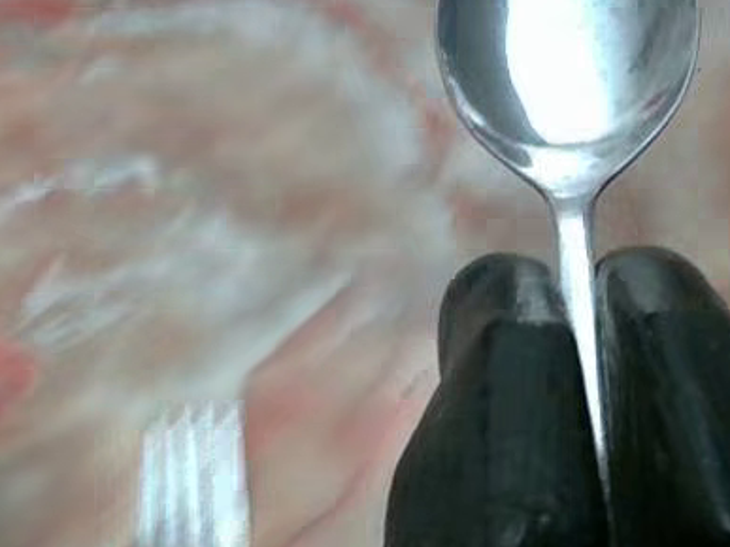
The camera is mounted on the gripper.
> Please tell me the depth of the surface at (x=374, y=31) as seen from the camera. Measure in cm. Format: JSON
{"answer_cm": 38.6}
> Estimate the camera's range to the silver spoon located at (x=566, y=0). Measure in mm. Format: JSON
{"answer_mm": 113}
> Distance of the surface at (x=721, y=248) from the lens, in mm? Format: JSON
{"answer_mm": 254}
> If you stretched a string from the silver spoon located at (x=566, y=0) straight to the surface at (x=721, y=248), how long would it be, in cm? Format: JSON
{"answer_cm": 17.3}
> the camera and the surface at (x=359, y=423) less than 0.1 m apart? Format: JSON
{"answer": false}
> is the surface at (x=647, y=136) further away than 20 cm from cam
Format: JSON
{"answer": false}
